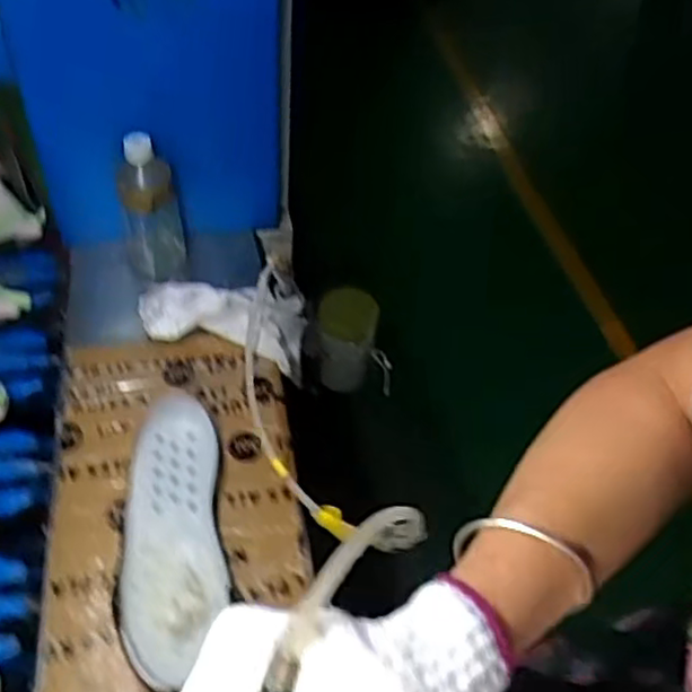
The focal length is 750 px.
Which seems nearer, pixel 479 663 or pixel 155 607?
pixel 479 663

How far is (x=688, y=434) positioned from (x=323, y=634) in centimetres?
22.4

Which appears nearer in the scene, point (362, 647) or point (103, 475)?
point (362, 647)

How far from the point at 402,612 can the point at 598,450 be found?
0.140 metres

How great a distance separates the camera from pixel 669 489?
0.402 m

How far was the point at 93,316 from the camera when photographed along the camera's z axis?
0.929 metres

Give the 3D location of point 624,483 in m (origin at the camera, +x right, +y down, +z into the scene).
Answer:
(0.130, 0.064, 0.393)

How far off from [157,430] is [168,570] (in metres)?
0.137

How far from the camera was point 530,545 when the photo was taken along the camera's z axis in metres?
0.351

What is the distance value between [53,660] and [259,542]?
0.634ft

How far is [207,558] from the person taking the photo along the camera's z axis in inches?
25.59

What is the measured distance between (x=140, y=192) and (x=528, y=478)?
1.791 feet

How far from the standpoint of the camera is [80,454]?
2.378 ft

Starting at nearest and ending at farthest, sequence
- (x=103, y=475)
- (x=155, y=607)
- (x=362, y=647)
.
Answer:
(x=362, y=647)
(x=155, y=607)
(x=103, y=475)

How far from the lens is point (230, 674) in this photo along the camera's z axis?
0.277 metres

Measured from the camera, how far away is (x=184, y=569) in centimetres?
64.1

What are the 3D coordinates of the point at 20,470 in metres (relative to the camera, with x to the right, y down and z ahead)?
(-0.334, 0.125, 0.738)

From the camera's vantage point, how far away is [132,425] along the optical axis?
0.745 metres

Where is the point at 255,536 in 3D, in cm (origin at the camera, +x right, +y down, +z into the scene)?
(-8.7, 16.9, 69.1)

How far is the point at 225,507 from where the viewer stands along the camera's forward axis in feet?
2.316

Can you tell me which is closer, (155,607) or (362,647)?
(362,647)

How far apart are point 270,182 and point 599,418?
0.609 metres

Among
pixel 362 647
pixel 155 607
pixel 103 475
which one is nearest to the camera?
pixel 362 647
